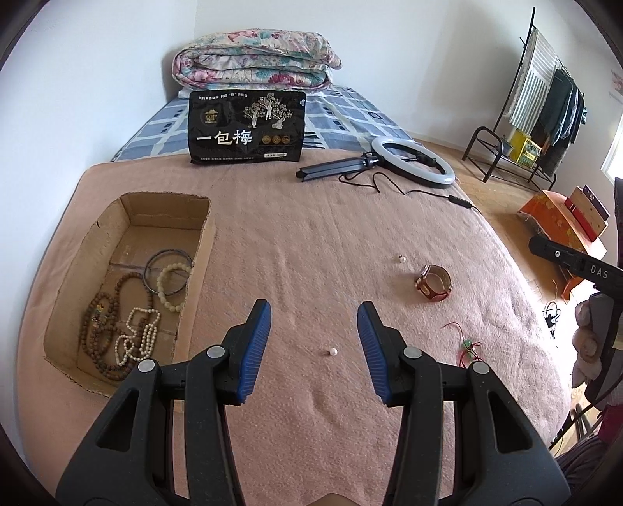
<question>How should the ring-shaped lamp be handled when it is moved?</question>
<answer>Support both the ring and its stand, and keep the attached cable from snagging.</answer>
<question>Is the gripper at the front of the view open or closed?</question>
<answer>It is open.</answer>
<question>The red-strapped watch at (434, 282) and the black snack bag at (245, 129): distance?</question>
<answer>approx. 43.8cm</answer>
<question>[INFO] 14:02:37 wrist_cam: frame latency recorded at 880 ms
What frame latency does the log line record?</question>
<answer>880 ms</answer>
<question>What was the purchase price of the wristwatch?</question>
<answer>The photo cannot show that.</answer>
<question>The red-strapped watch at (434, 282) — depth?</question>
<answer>approx. 32.5cm</answer>
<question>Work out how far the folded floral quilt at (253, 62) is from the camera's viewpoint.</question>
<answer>approx. 78.7cm</answer>
